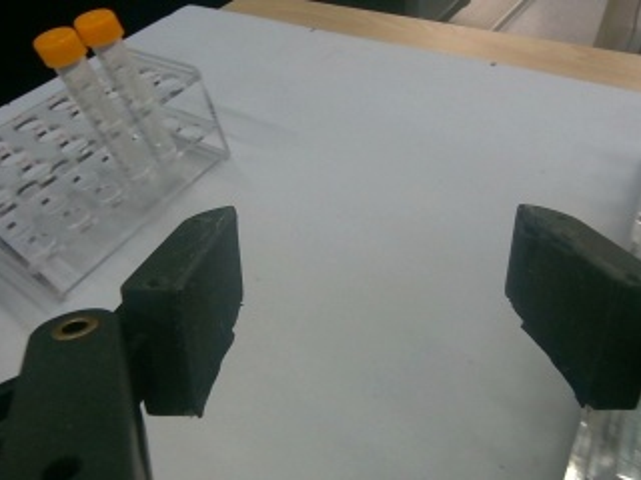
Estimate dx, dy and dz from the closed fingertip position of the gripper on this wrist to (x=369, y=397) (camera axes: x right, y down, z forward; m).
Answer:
(0.008, 0.067, 0.092)

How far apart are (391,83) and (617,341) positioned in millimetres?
344

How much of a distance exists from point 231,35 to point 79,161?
0.996 ft

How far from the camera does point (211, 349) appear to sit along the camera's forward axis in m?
0.083

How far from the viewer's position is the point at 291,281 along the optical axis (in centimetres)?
25.4

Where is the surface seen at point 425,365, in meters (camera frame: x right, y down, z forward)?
(0.051, 0.061, 0.209)

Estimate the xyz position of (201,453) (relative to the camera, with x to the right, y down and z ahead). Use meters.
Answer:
(-0.054, 0.097, 0.200)

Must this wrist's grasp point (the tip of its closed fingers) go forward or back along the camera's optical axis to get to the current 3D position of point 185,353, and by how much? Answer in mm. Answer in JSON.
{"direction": "back", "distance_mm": 39}

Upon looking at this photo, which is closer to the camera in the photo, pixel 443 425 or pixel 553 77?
pixel 443 425

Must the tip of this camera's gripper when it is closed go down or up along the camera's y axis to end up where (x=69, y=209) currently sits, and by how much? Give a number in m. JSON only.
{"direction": "up", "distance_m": 0.024}

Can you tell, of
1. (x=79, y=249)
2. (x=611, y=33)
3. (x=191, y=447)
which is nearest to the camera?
(x=191, y=447)

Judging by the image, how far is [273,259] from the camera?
0.877ft

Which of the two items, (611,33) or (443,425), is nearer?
(443,425)

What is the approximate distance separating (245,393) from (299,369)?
0.028 metres

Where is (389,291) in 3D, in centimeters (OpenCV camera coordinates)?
(3.9, 2.8, 24.0)

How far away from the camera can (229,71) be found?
0.432m

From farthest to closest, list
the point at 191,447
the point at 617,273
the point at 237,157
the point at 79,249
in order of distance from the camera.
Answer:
the point at 237,157 → the point at 79,249 → the point at 191,447 → the point at 617,273

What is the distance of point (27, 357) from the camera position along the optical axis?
0.211 feet

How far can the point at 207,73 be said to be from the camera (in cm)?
43.6

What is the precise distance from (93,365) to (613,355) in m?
0.082

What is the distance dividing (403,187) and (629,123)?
173 mm

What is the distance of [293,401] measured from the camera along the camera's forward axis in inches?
8.19

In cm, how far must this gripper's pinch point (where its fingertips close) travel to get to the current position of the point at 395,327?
12.2

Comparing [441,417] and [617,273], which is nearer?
[617,273]

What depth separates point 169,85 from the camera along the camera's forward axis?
0.933ft

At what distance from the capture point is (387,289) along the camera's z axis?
0.241 m

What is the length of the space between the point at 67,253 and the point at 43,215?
0.029 metres
